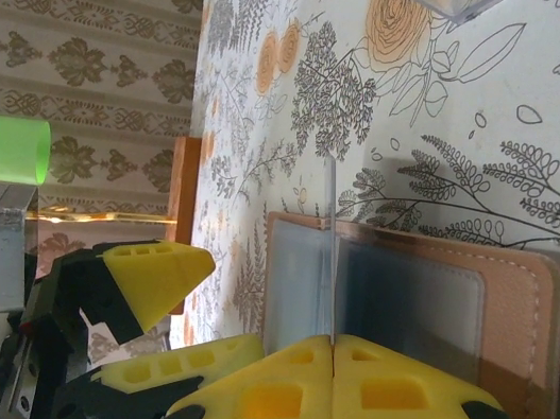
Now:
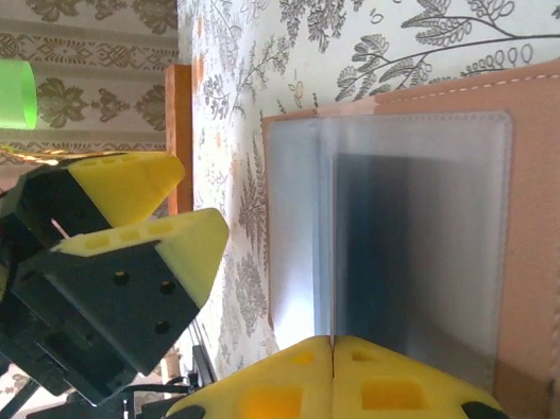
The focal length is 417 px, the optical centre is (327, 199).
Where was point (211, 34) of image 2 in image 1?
[225, 117]
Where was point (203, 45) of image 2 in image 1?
[215, 124]
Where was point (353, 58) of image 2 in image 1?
[354, 184]
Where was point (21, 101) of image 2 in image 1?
[35, 159]
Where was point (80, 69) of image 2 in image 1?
[95, 130]
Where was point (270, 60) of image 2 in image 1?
[278, 160]
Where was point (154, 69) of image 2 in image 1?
[165, 135]
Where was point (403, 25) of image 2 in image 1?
[399, 171]
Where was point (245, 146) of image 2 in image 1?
[247, 231]
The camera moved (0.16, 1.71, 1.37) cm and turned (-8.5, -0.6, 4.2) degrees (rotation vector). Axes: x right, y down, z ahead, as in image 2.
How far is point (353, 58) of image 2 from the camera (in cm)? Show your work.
Same point in image 1: (354, 184)
Lens distortion: small
Corrected for the turn = (354, 184) rotated by (8.5, 0.6, -4.2) degrees = (355, 119)
Parallax in y = 119 - 58 = 61 px
Pixels from centre = 119 - 199 = -80 px
Depth = (focal length * move down - pixels from centre * move ahead) / parallax = (417 * 1.71 - (-80) * 1.37) / 61 = (713.07 - (-109.6)) / 61 = 822.67 / 61 = 13.5 cm
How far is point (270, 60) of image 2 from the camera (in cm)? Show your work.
Same point in image 1: (278, 160)
Lens distortion: small
Corrected for the turn = (278, 160) rotated by (8.5, 0.6, -4.2) degrees = (276, 100)
Parallax in y = 100 - 60 = 40 px
Pixels from centre = 100 - 199 = -99 px
Depth = (focal length * move down - pixels from centre * move ahead) / parallax = (417 * 1.71 - (-99) * 1.37) / 40 = (713.07 - (-135.63)) / 40 = 848.7 / 40 = 21.2 cm
